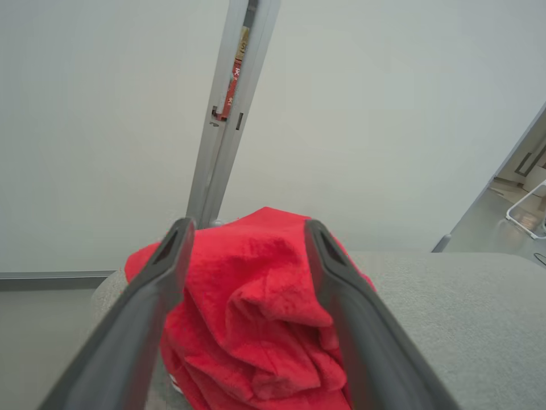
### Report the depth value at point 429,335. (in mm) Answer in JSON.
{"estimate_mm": 375}

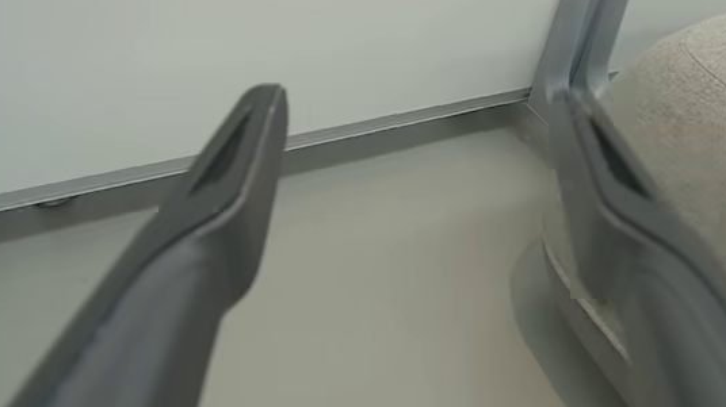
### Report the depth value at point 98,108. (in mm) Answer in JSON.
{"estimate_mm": 570}

